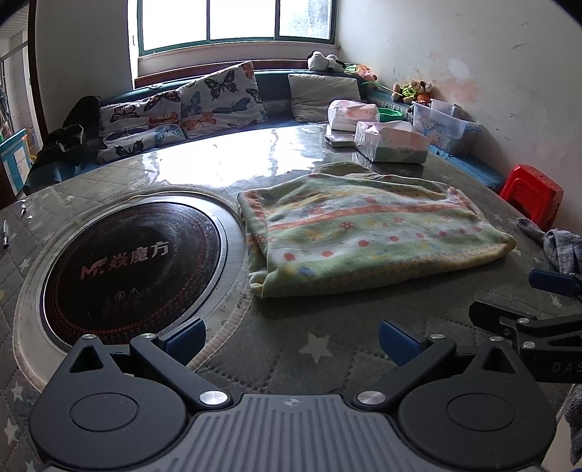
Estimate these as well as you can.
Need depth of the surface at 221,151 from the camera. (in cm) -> 46.1 cm.
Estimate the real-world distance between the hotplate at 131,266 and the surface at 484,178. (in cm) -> 161.5 cm.
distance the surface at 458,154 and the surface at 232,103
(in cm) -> 152.4 cm.
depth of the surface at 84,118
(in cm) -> 118.3 cm.
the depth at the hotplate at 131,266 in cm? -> 24.6 cm.
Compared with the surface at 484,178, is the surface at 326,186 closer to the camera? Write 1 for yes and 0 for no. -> 1
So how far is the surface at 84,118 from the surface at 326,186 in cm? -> 182.6 cm.
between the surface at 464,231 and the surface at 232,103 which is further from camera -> The surface at 232,103.
